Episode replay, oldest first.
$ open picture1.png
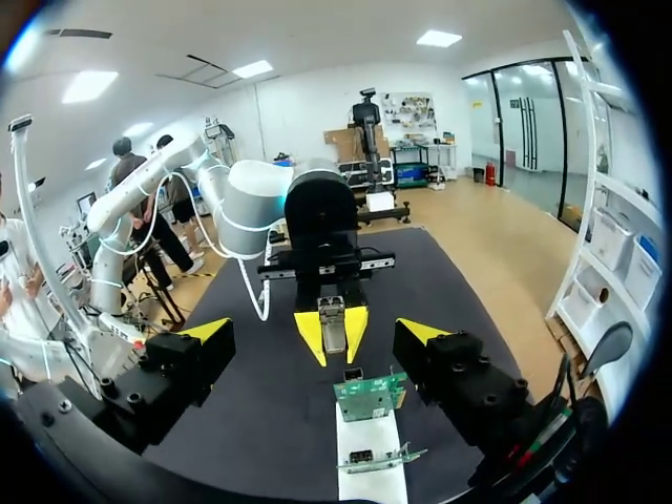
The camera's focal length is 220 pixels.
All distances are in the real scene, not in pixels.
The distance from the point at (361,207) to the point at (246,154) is 240 cm.
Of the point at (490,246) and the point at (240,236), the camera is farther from the point at (490,246).
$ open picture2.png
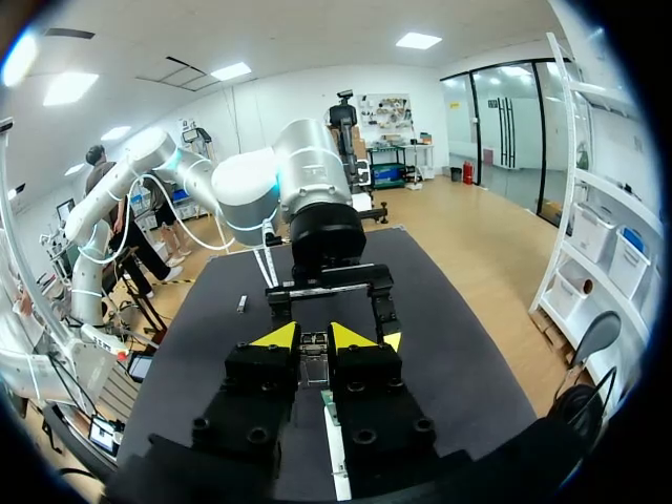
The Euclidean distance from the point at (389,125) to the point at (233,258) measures 378 cm.
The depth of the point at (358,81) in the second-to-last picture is 294 cm.
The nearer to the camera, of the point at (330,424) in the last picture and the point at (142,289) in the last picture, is the point at (330,424) in the last picture.
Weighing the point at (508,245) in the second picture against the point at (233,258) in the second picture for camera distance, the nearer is the point at (233,258) in the second picture.
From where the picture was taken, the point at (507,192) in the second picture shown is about 251 cm away.
